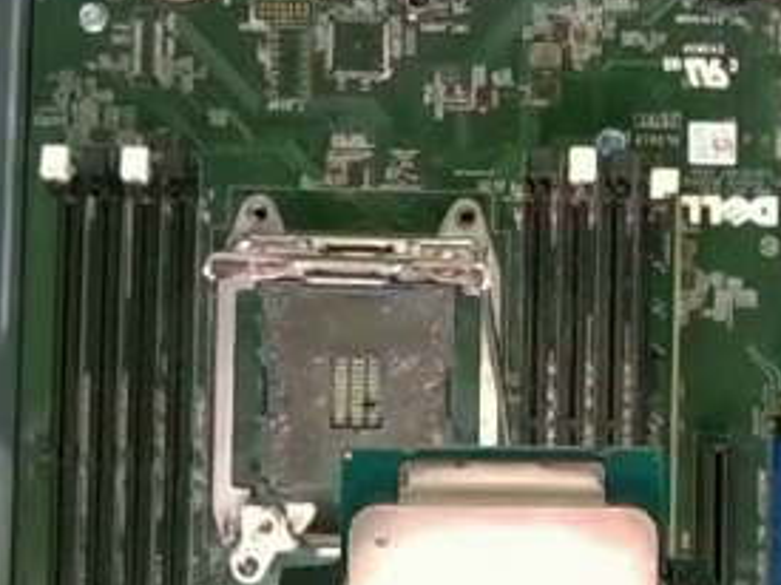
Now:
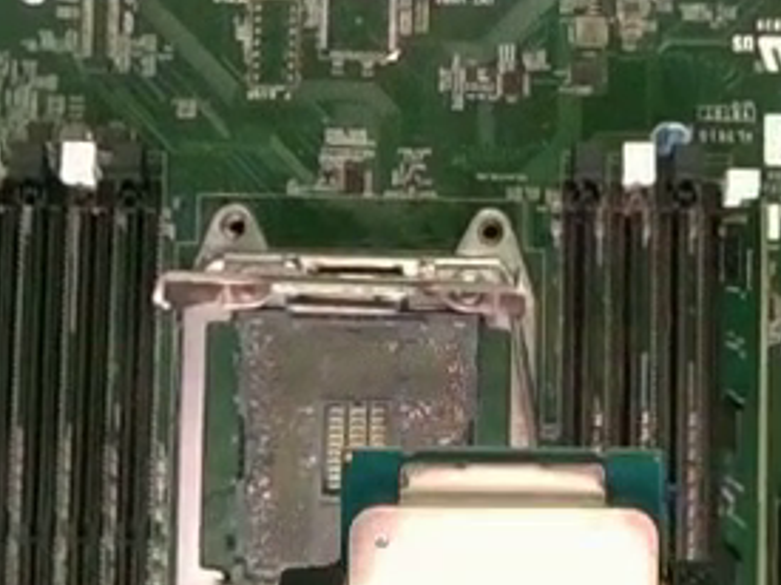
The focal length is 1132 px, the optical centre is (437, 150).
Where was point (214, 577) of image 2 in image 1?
[243, 494]
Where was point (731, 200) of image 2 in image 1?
[656, 193]
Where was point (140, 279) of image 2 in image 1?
[182, 256]
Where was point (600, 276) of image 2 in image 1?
[553, 254]
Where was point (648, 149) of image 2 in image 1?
[591, 152]
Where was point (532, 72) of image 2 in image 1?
[499, 87]
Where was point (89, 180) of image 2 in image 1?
[143, 177]
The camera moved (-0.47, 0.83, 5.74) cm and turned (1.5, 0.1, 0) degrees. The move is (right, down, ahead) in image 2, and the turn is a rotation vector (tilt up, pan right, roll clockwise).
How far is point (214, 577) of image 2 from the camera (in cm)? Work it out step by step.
Same point in image 1: (243, 494)
Lens distortion: small
Corrected for the turn = (243, 494) rotated by (-1.5, -0.1, 0) degrees = (239, 527)
Shift in y = 527 - 577 = -50 px
Pixels from centre = 527 - 150 = 377 px
Depth = (focal length × move down - pixels from centre × move ahead) / shift = (1132 × 0.83 - 377 × 5.74) / (-50) = (939.56 - 2163.98) / (-50) = -1224.42 / (-50) = 24.5 cm
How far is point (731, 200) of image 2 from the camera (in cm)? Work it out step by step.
Same point in image 1: (656, 193)
Lens distortion: small
Corrected for the turn = (656, 193) rotated by (-1.5, -0.1, 0) degrees = (654, 223)
Shift in x = 654 - 731 = -77 px
Pixels from centre = 654 - 437 = 217 px
Depth = (focal length × move right - pixels from centre × move ahead) / shift = (1132 × (-0.47) - 217 × 5.74) / (-77) = (-532.04 - 1245.58) / (-77) = -1777.62 / (-77) = 23.1 cm
